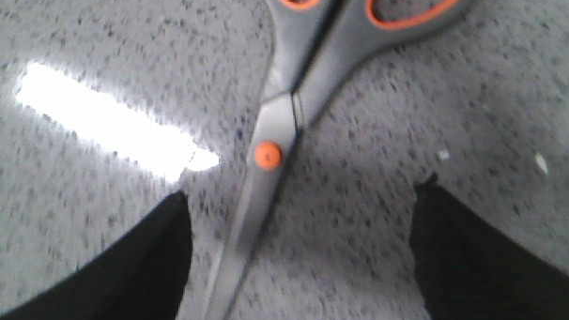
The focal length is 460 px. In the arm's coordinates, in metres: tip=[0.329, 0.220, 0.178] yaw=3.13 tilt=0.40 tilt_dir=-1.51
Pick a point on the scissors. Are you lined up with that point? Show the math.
Scissors: at (329, 32)
Going straight down, the gripper lands at: (310, 185)
Offset right in the image ≈ 0.008 m
Offset up in the image ≈ 0.058 m
Image right, in the arm's axes = (cos(yaw), sin(yaw)) = (cos(3.13), sin(3.13)) = (-1.000, 0.012)
Image up, in the arm's axes = (-sin(yaw), cos(yaw)) = (-0.012, -1.000)
Move = offset right * image right + offset up * image up = 0.008 * (-1.000, 0.012) + 0.058 * (-0.012, -1.000) = (-0.009, -0.058) m
Goal = tip + move = (0.329, 0.220) + (-0.009, -0.058) = (0.320, 0.162) m
Length of the move = sqrt((-0.009)^2 + (-0.058)^2) = 0.059 m
Lined up (within 0.02 m)? 0.059 >= 0.02, so no
